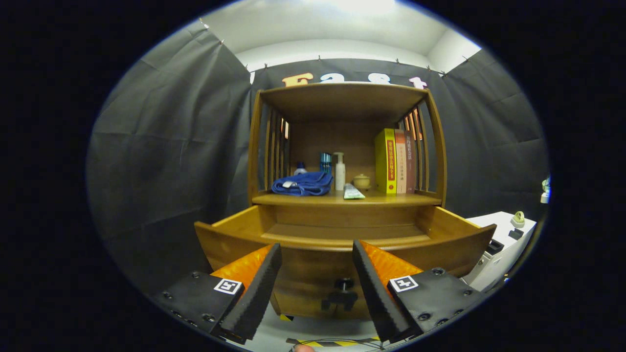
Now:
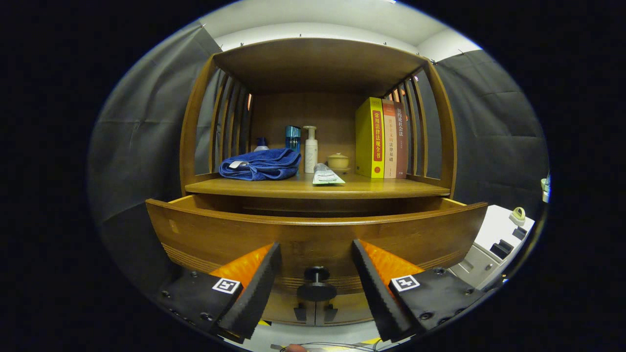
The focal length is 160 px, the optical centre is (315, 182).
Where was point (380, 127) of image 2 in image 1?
[393, 154]
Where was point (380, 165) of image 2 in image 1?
[393, 183]
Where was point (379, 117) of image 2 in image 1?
[392, 145]
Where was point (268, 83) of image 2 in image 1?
[303, 116]
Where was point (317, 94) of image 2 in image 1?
[343, 124]
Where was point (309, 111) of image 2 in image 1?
[337, 138]
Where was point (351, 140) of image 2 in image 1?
[372, 162]
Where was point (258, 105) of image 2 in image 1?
[295, 132]
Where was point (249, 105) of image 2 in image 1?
[287, 132]
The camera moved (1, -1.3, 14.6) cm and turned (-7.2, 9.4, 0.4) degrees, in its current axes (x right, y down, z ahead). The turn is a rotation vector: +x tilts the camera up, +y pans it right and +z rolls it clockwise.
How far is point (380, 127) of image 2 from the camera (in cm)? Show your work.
Same point in image 1: (393, 154)
Lens distortion: too large to triangulate
Estimated depth ≈ 41.7 cm
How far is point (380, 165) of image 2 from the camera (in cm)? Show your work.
Same point in image 1: (393, 183)
Lens distortion: too large to triangulate
Estimated depth ≈ 43.6 cm
